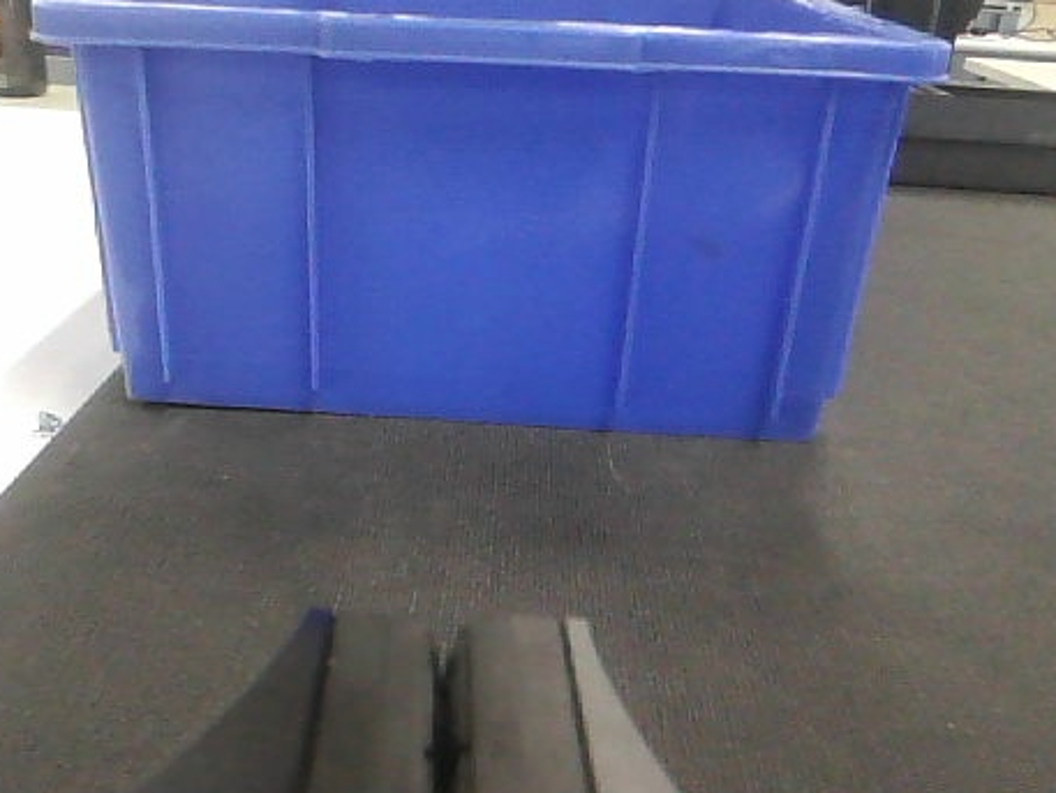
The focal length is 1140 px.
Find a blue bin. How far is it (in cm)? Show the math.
Location: (481, 202)
Edges: (88, 169), (879, 217)
Span in the image = sqrt((879 - 88)**2 + (217 - 169)**2) = 792 px
True span ~ 32.8 cm
Depth = focal length * true span / span in the image = 1140 * 32.8 / 792 = 47.2 cm
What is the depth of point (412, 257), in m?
0.482
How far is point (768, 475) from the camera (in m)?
0.481
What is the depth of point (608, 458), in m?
0.488
